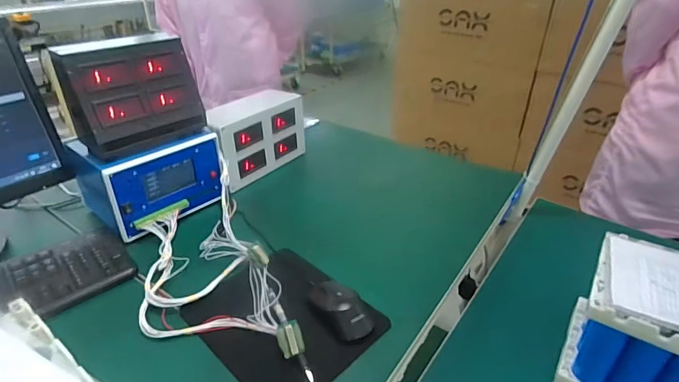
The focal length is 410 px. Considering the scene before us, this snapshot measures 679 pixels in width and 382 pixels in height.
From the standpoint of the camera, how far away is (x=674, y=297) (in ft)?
1.600

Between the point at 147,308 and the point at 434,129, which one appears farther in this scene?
the point at 434,129

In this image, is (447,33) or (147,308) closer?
(147,308)

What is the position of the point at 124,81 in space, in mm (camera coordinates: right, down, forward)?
(-343, -174, 648)

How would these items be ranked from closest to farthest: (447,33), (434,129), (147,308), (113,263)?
(147,308), (113,263), (447,33), (434,129)

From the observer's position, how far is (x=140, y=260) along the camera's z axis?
0.654 meters

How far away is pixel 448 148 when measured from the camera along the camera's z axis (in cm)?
206.0

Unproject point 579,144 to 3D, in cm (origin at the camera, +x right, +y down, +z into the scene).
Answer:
(96.0, -18.5, 162.7)

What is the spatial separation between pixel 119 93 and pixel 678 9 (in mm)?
1050

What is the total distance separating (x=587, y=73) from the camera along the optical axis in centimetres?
71.5

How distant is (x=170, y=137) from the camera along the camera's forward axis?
0.718 metres

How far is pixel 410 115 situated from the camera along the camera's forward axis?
2.137 metres

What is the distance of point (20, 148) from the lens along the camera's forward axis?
2.195 feet

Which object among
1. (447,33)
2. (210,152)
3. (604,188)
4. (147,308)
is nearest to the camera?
(147,308)

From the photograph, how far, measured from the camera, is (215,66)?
1.326m

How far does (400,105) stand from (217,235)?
5.341 feet

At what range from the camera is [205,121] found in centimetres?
75.7

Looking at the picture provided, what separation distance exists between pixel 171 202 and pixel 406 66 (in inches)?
62.45

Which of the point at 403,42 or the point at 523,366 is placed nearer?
the point at 523,366

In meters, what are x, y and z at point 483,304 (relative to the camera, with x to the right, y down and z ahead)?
(0.247, 0.195, 0.699)

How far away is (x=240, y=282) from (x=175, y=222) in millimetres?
185

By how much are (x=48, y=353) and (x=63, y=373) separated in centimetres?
3.3

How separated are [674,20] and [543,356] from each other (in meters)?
0.723
